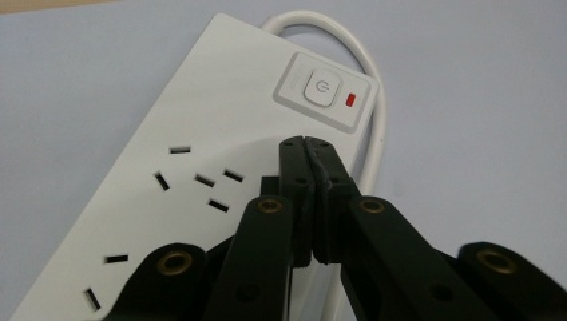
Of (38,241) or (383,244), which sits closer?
(383,244)

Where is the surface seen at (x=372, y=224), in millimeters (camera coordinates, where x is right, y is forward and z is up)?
(21, 68, -15)

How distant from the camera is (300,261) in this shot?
0.08 metres

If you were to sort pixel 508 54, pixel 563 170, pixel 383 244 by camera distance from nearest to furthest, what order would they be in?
pixel 383 244 → pixel 563 170 → pixel 508 54

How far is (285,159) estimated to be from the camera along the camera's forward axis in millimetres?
90

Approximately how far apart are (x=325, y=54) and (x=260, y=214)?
0.400 ft

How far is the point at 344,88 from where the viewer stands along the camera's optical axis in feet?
0.42

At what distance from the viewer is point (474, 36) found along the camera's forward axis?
17.9 centimetres

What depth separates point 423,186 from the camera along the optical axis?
0.14 m

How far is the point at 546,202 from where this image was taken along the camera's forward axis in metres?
0.15

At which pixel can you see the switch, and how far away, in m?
(320, 87), 0.126 m

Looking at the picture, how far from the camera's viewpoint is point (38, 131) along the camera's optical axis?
5.26 inches

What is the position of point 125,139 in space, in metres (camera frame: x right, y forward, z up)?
(-0.075, 0.137, 0.010)

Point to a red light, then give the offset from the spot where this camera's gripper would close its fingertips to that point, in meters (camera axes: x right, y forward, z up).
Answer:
[349, 100], offset (0.019, 0.015, 0.028)

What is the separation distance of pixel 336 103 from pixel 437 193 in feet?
0.23

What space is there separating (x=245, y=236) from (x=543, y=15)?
0.822ft

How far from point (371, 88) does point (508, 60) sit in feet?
0.36

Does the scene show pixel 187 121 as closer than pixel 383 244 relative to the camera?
No

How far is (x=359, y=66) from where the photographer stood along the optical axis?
163 mm
